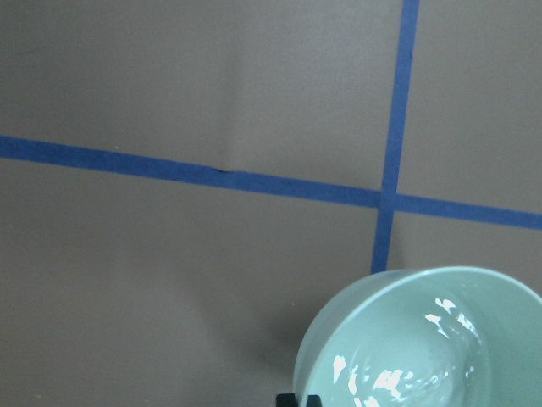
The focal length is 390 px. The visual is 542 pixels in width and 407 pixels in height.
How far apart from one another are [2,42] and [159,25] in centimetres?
7.1

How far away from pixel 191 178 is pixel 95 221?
0.05 m

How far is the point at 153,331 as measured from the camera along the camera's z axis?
0.20 meters

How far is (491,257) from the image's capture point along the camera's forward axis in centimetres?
24.4

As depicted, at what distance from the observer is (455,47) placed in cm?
22.8

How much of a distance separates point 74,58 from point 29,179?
61 mm

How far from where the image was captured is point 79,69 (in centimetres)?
18.6

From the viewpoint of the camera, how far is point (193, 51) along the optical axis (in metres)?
0.20

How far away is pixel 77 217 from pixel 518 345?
8.89 inches

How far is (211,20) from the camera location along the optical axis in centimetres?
19.8

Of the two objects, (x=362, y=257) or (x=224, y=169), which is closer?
(x=224, y=169)

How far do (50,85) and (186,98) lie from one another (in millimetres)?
63

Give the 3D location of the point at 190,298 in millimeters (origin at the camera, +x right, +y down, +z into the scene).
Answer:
(-42, 49, 206)

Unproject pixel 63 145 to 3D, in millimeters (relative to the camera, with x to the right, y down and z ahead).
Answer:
(-99, -29, 188)

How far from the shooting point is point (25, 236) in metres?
0.19

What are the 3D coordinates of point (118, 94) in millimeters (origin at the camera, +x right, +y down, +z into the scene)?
(-74, -54, 191)

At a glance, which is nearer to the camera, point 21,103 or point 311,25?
point 21,103

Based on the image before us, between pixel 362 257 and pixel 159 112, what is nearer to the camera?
pixel 159 112

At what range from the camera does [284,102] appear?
8.22 inches

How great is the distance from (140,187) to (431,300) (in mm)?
161

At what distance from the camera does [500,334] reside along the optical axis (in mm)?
200
